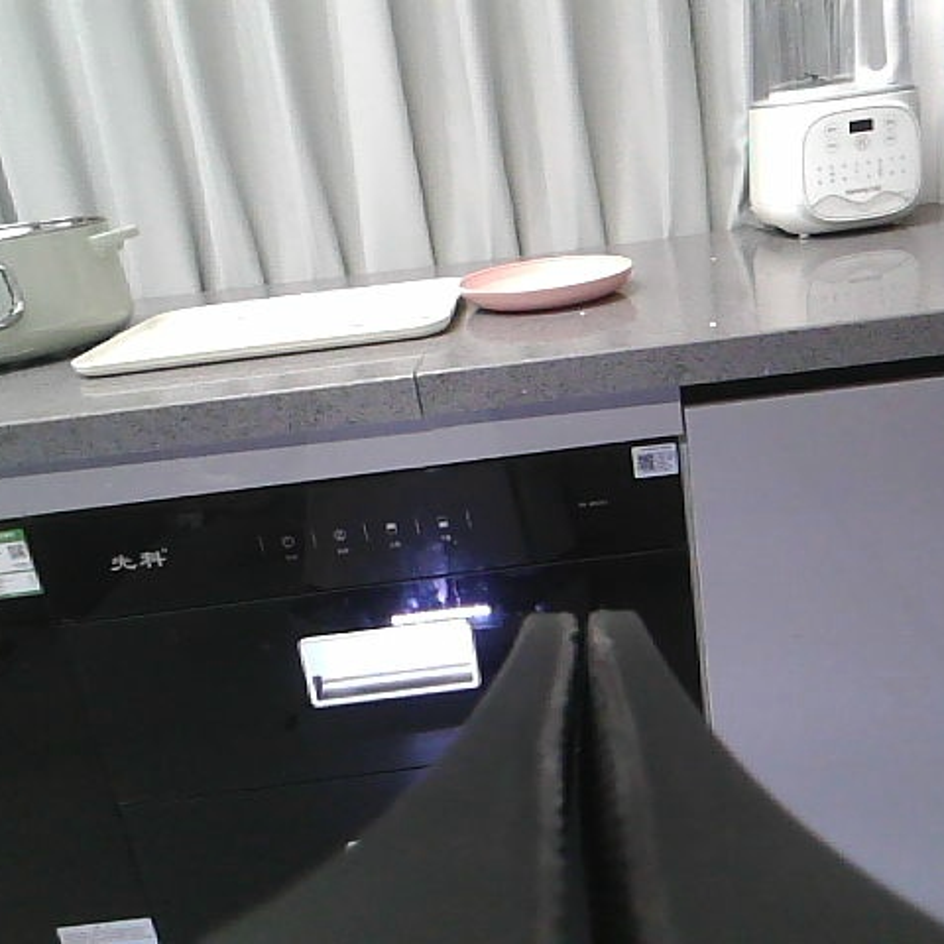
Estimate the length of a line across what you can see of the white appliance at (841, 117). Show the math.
Actual size ≈ 21.0 cm
Opposite edges: (750, 117), (917, 117)
Size in the image = 917 - 750 = 167 px
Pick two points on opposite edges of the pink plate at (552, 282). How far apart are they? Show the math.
Actual size ≈ 18.2 cm
Opposite edges: (461, 293), (629, 274)
Size in the image = sqrt((629 - 461)^2 + (293 - 274)^2) = 169 px
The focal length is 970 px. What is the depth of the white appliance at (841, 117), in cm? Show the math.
Depth = focal length * actual size / size in the image = 970 * 21.0 / 167 = 122.0 cm
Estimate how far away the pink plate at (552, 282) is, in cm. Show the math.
Depth = focal length * actual size / size in the image = 970 * 18.2 / 169 = 104.5 cm
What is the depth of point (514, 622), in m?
0.940
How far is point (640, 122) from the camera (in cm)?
140.4
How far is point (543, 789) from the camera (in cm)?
7.9
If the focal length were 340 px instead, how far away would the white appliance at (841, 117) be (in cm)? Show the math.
Depth = focal length * actual size / size in the image = 340 * 21.0 / 167 = 42.8 cm
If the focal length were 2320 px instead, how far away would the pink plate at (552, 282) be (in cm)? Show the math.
Depth = focal length * actual size / size in the image = 2320 * 18.2 / 169 = 249.8 cm
